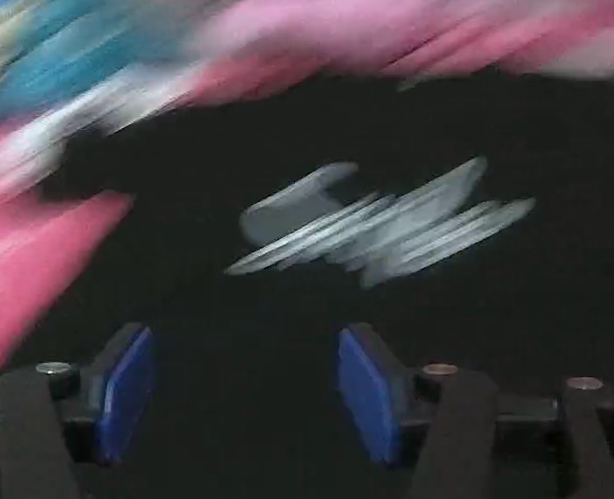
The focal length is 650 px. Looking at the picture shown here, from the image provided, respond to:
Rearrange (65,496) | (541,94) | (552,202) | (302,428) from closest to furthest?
1. (65,496)
2. (302,428)
3. (552,202)
4. (541,94)

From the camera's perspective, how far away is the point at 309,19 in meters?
0.585

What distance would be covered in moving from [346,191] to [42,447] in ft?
1.312

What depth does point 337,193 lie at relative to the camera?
18.16 inches

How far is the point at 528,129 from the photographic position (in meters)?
0.457

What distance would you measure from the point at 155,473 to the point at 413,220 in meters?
0.219

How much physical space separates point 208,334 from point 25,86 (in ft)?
1.656

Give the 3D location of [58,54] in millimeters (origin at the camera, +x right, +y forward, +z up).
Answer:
(-298, 725, 234)

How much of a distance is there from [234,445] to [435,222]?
18.8 centimetres

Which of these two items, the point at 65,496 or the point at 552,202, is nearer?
the point at 65,496

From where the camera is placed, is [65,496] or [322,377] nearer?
[65,496]

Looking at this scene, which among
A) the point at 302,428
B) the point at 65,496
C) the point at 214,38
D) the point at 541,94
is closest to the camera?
the point at 65,496

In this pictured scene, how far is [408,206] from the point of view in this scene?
1.404ft

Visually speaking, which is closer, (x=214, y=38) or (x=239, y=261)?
(x=239, y=261)

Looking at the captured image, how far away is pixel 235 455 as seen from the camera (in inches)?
11.92

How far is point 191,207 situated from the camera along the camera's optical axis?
0.499 m

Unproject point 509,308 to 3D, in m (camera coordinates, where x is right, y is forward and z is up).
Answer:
(0.105, 0.328, -0.032)

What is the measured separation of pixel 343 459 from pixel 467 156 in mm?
249

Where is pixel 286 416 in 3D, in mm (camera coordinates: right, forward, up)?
(-9, 315, -82)

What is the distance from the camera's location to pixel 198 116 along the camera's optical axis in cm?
63.2

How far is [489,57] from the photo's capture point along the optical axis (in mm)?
569

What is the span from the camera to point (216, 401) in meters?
0.336

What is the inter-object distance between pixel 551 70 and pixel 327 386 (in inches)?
13.89
